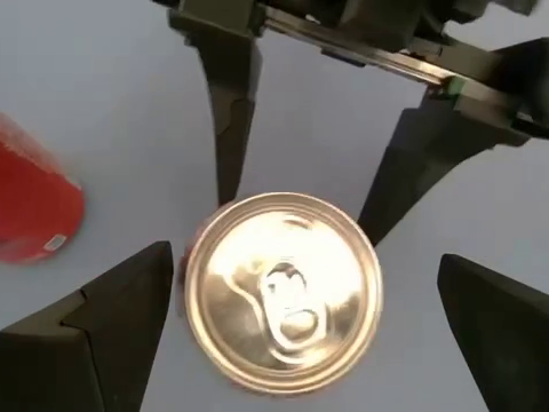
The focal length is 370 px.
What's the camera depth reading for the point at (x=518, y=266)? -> Approximately 24.6 cm.
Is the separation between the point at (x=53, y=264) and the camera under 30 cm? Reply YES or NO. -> YES
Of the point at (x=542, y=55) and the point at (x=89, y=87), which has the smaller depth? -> It looks like the point at (x=542, y=55) is nearer.
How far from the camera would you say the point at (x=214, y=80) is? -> Somewhere near 14.3 cm.
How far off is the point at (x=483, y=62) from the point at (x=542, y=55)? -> Somewhere around 2.2 cm.
